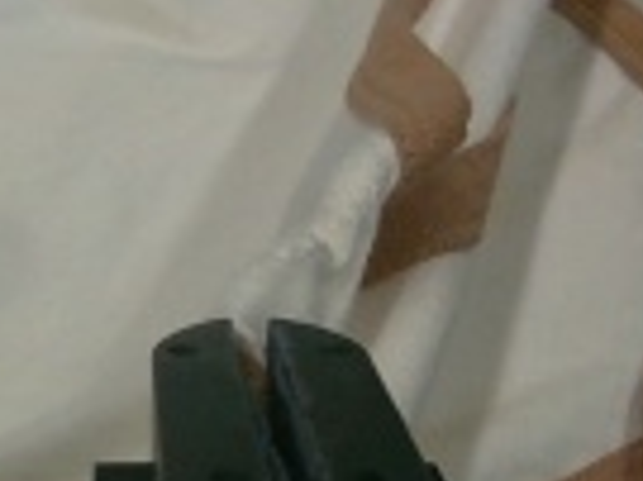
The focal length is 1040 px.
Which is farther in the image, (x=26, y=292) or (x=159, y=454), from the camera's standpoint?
(x=26, y=292)

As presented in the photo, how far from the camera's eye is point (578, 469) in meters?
0.175

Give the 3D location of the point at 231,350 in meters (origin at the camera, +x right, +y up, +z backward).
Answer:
(-0.009, -0.011, -0.104)

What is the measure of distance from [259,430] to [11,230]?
0.117 m

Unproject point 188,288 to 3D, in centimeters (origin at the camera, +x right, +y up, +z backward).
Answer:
(-2.4, -0.9, -18.5)

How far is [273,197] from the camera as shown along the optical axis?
20.1 centimetres

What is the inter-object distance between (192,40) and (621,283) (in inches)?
3.94

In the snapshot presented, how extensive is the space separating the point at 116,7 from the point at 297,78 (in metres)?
0.044

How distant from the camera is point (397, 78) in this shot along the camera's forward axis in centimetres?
18.4

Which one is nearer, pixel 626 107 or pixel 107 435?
pixel 107 435

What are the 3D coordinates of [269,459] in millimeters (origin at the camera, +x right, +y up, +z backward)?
(-4, -18, -83)

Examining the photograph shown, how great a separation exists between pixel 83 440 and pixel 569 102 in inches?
5.19

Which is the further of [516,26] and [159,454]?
[516,26]

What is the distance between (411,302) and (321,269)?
0.138 ft

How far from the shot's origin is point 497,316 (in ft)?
0.638

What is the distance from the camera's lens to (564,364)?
0.189 metres

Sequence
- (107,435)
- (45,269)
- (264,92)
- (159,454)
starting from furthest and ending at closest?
(264,92)
(45,269)
(107,435)
(159,454)

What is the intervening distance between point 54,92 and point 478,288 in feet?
0.308

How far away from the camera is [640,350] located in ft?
0.631

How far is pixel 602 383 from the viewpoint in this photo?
0.187m

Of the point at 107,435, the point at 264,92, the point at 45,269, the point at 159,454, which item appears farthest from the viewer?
the point at 264,92

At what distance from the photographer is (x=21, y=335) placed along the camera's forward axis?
177 millimetres

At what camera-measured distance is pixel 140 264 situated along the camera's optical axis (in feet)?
0.612
